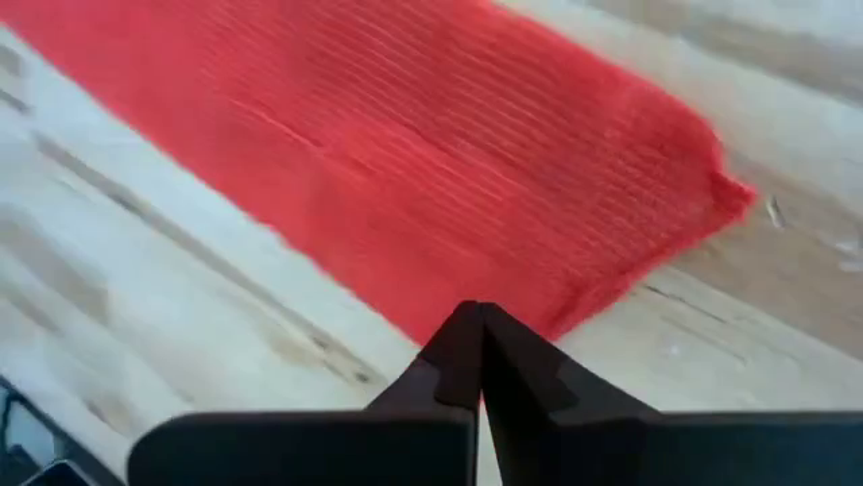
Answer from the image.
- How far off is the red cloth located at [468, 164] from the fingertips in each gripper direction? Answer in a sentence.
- You'd move 0.4 cm to the left, 3.8 cm up and 0.4 cm forward.
